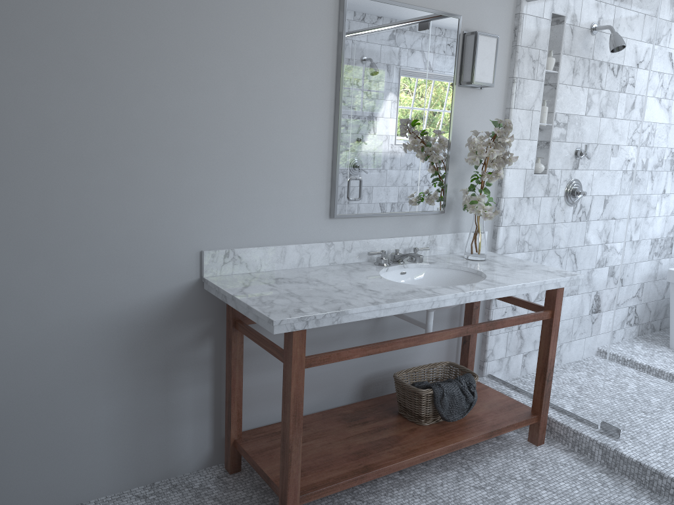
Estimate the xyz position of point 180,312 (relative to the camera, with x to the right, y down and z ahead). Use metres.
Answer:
(-0.64, 0.24, 2.37)

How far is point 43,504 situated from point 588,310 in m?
4.79

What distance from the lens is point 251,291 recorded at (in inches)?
86.7

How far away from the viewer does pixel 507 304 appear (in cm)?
570

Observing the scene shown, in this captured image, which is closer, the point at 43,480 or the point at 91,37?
the point at 91,37

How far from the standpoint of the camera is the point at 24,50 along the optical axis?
191 cm

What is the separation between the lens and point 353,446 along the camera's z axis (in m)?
2.51

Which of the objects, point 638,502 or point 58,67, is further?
point 638,502

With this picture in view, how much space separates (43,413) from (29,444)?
0.12 m

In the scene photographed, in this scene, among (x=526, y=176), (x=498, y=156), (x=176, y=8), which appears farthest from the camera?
(x=526, y=176)

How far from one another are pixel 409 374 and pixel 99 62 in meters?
1.92

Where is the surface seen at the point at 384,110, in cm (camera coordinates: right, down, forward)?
(22, -66, 271)

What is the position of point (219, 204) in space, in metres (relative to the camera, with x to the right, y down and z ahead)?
(-0.48, -0.20, 2.38)

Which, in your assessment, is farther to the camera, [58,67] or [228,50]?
[228,50]

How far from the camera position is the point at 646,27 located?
616 centimetres

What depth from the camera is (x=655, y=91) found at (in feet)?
19.6

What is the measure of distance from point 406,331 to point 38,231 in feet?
6.00

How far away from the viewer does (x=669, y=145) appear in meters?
5.85

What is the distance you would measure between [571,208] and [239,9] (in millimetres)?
4324

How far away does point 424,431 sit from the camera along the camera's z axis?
2661mm

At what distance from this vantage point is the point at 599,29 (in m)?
6.16

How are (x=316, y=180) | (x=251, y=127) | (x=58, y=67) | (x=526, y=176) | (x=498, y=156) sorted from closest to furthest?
(x=58, y=67)
(x=251, y=127)
(x=316, y=180)
(x=498, y=156)
(x=526, y=176)

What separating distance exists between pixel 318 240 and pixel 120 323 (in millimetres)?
925
